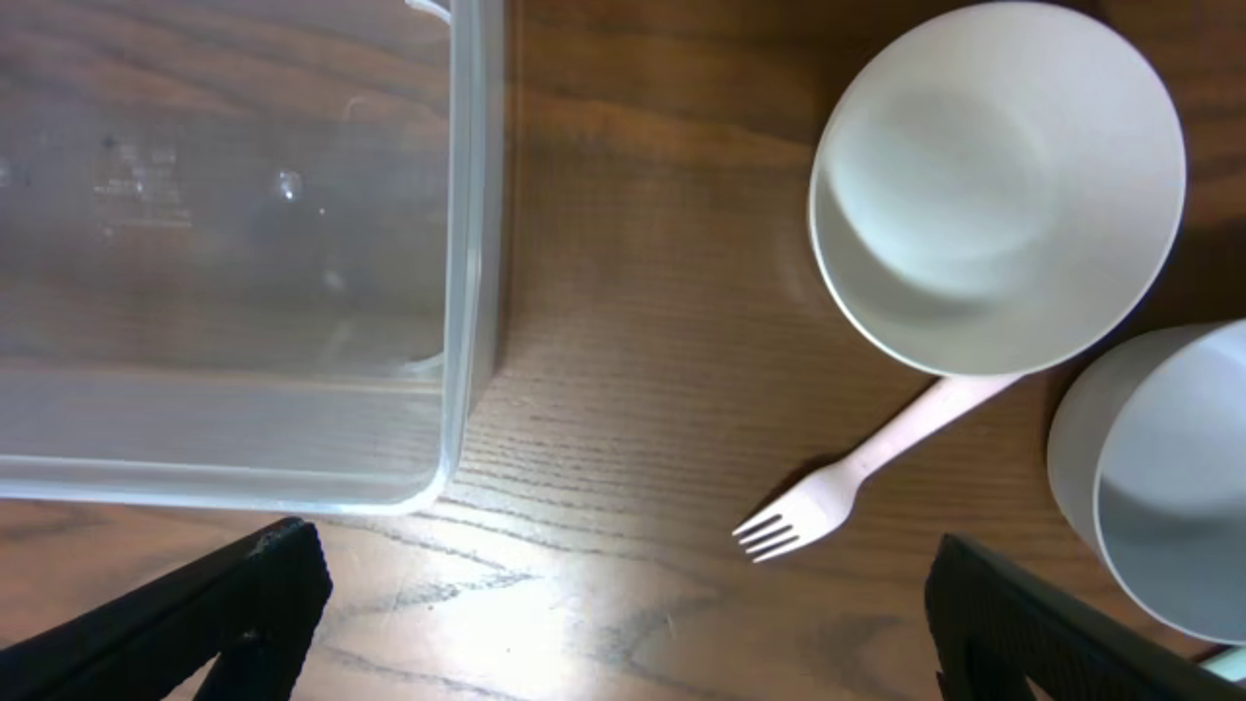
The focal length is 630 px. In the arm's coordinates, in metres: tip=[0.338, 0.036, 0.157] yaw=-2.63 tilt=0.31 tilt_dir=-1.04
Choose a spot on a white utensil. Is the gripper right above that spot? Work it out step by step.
White utensil: pixel (810, 509)
Where the gripper would land: (621, 382)
Gap right in the image ~ 0.078 m
Gap up in the image ~ -0.051 m
Image right, in the arm's axes = (cos(yaw), sin(yaw)) = (cos(-2.63), sin(-2.63)) = (-0.872, -0.490)
Image up, in the arm's axes = (-sin(yaw), cos(yaw)) = (0.490, -0.872)
Move = gap right * image right + gap up * image up = 0.078 * (-0.872, -0.490) + (-0.051) * (0.490, -0.872) = (-0.093, 0.006) m
Goal = tip + move = (0.338, 0.036) + (-0.093, 0.006) = (0.245, 0.042) m
Distance to move = sqrt((-0.093)**2 + 0.006**2) = 0.093 m
Lined up (within 0.02 m)? 0.093 >= 0.02, so no
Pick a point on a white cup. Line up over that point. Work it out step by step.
White cup: pixel (1149, 427)
Where the gripper would land: (621, 382)
Gap right in the image ~ 0.219 m
Gap up in the image ~ -0.016 m
Image right, in the arm's axes = (cos(yaw), sin(yaw)) = (cos(-2.63), sin(-2.63)) = (-0.872, -0.490)
Image up, in the arm's axes = (-sin(yaw), cos(yaw)) = (0.490, -0.872)
Move = gap right * image right + gap up * image up = 0.219 * (-0.872, -0.490) + (-0.016) * (0.490, -0.872) = (-0.199, -0.093) m
Goal = tip + move = (0.338, 0.036) + (-0.199, -0.093) = (0.139, -0.057) m
Distance to move = sqrt((-0.199)**2 + (-0.093)**2) = 0.220 m
Lined up already (within 0.02 m)? 0.220 >= 0.02, so no
